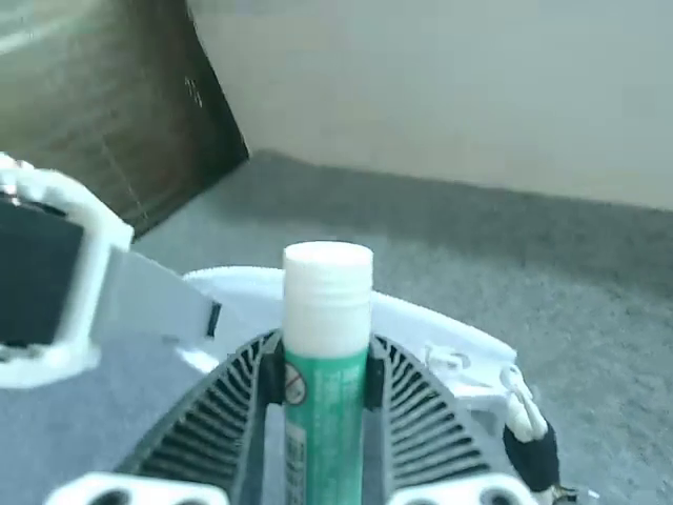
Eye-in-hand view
How far does the pouch @ [452, 335] lie from the point of view of this shot? -> about 16.0 centimeters
How far does the surface at [633, 330] lie from the point of view of this shot? -> about 33.5 centimeters
How far does the glue stick @ [327, 317] lie from the point of view of this shot? -> about 10.4 centimeters
How far does the surface at [284, 125] lie from the point of view of this shot? -> about 66.3 centimeters
How far does the surface at [21, 123] lie from the point of view of this shot? -> about 50.4 centimeters
How far does the surface at [364, 288] lie from the point of view of this shot? -> about 10.7 centimeters
